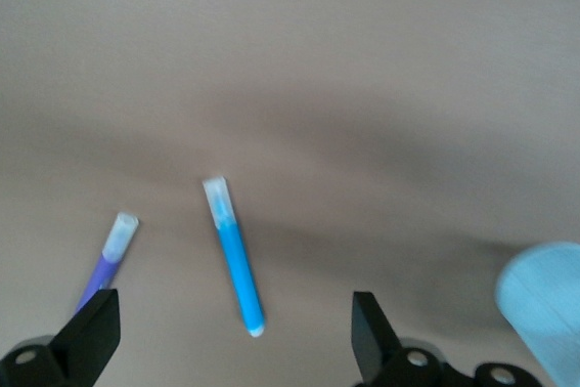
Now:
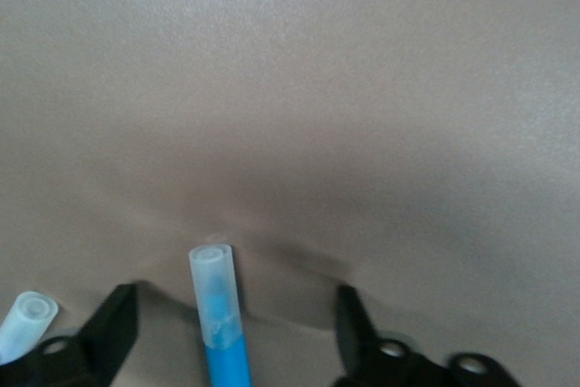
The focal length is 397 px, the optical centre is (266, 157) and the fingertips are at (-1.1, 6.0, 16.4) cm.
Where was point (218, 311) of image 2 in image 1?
[221, 211]
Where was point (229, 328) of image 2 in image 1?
[228, 218]
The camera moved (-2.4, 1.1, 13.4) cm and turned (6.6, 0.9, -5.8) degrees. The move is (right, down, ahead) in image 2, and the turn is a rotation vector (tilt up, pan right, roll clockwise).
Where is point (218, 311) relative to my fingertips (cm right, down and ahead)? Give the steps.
In image 1: (221, 211)
Lens distortion: small
Corrected for the turn = (221, 211) rotated by (-6.6, -0.9, 5.8) degrees = (206, 253)
Shift in y = 253 - 311 = -58 px
Pixels from centre = 253 - 157 = 96 px
Depth = (focal length * move down - pixels from centre * move ahead) / shift = (397 * 1.1 - 96 * 13.4) / (-58) = (436.7 - 1286.4) / (-58) = -849.7 / (-58) = 14.7 cm
Right of the camera = (x - centre x) * depth / focal length = (218 - 266) * 14.7 / 397 = -1.8 cm
Down from the camera = (y - centre y) * depth / focal length = (311 - 157) * 14.7 / 397 = 5.7 cm
From the fingertips = (right, down, depth) - fingertips = (-1.8, 5.7, 14.7) - (-1.1, 6.0, 16.4) = (-0.7, -0.3, -1.7) cm
Between the fingers? yes
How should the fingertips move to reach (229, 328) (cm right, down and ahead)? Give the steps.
In image 1: (228, 218)
Lens distortion: small
Corrected for the turn = (228, 218) rotated by (-6.6, -0.9, 5.8) degrees = (212, 261)
Shift in y = 261 - 328 = -67 px
Pixels from centre = 261 - 157 = 104 px
Depth = (focal length * move down - pixels from centre * move ahead) / shift = (397 * 1.1 - 104 * 13.4) / (-67) = (436.7 - 1393.6) / (-67) = -956.9 / (-67) = 14.3 cm
Right of the camera = (x - centre x) * depth / focal length = (229 - 266) * 14.3 / 397 = -1.3 cm
Down from the camera = (y - centre y) * depth / focal length = (328 - 157) * 14.3 / 397 = 6.2 cm
From the fingertips = (right, down, depth) - fingertips = (-1.3, 6.2, 14.3) - (-1.1, 6.0, 16.4) = (-0.2, 0.2, -2.1) cm
Between the fingers? yes
